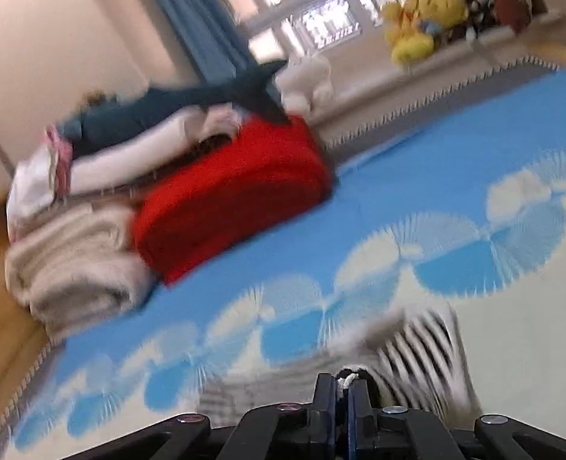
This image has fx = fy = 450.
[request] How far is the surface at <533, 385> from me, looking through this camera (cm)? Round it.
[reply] 39 cm
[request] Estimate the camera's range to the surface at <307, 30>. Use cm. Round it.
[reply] 229 cm
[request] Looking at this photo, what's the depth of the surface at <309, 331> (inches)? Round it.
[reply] 29 in
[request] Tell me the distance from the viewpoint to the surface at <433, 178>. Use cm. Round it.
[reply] 95 cm
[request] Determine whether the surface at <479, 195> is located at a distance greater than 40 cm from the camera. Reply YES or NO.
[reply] YES
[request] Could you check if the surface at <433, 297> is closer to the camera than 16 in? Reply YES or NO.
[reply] NO
